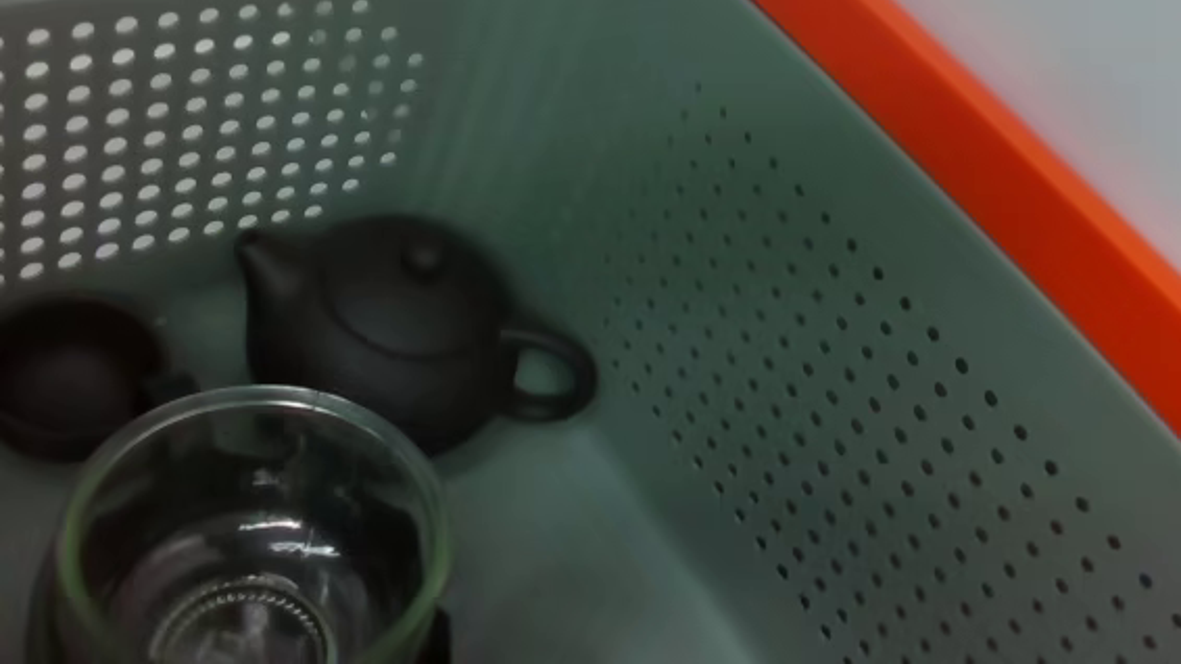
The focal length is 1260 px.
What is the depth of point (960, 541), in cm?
31.7
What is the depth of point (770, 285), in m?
0.344
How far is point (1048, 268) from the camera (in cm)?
28.1
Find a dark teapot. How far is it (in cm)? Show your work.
Location: (387, 314)
Endpoints: (239, 258), (586, 402)
Span in the image = √((586 - 239)² + (402 - 258)²) = 376 px
Physical span ≈ 11.5 cm
Depth = focal length · physical span / span in the image = 1260 · 11.5 / 376 = 38.5 cm
